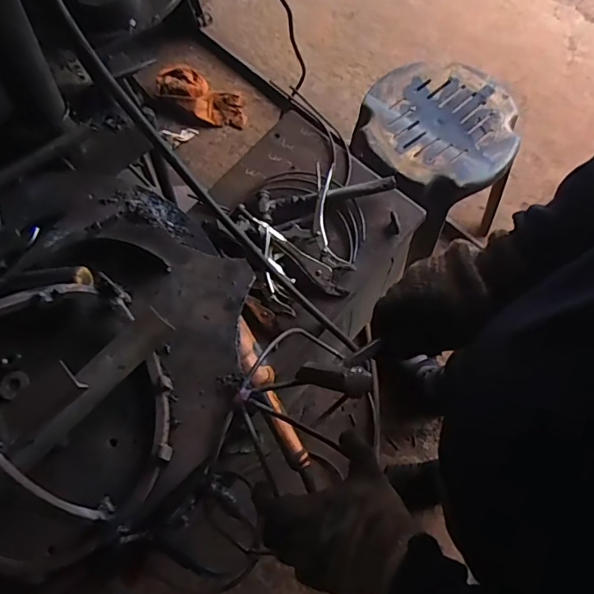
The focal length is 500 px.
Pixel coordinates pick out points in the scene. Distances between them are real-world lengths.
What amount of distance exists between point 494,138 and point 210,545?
963mm

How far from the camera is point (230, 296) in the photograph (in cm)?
49.3

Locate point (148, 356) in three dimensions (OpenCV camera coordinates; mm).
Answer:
(-139, 55, 473)

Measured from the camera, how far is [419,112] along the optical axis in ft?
3.399

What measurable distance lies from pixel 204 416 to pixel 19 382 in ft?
0.621

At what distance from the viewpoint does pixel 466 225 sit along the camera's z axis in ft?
4.548

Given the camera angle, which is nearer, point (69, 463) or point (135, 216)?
point (69, 463)

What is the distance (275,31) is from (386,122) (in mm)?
887

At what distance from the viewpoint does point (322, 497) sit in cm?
45.7

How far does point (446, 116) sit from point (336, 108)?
0.658 metres

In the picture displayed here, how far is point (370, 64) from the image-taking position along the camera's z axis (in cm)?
165.7

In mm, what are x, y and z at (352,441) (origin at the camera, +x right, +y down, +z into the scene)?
(56, 144, 503)

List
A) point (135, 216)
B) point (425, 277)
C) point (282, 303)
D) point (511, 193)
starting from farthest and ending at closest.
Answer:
point (511, 193)
point (282, 303)
point (135, 216)
point (425, 277)

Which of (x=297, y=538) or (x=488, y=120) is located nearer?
(x=297, y=538)

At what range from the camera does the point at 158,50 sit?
1.644 m

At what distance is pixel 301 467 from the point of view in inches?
27.98

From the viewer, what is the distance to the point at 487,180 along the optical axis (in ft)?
3.182

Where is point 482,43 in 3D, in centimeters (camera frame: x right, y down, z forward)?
(65.7, -89.6, 174.9)

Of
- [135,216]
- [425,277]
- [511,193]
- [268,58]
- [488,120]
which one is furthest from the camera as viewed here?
[268,58]

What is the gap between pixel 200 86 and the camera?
1564 millimetres

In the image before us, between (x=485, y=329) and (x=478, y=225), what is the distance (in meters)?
1.068

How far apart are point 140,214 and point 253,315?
327 mm

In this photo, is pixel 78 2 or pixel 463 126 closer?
pixel 78 2
